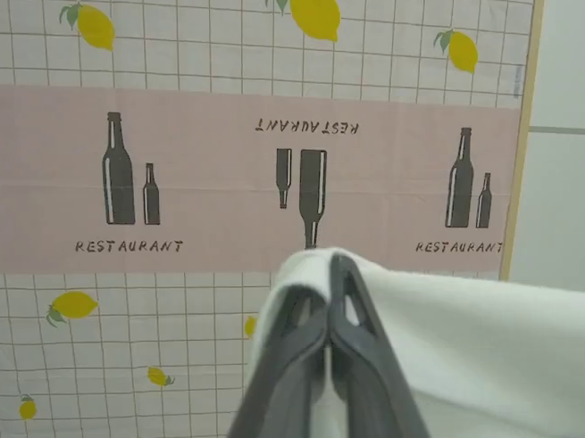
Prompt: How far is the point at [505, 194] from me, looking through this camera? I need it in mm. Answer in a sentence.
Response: In camera coordinates, the point at [505, 194] has a depth of 808 millimetres.

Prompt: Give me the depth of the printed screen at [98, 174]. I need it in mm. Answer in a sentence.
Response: Seen from the camera, the printed screen at [98, 174] lies at a depth of 731 millimetres.

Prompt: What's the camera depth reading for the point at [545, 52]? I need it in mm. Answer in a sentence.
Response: The estimated depth of the point at [545, 52] from the camera is 772 millimetres.

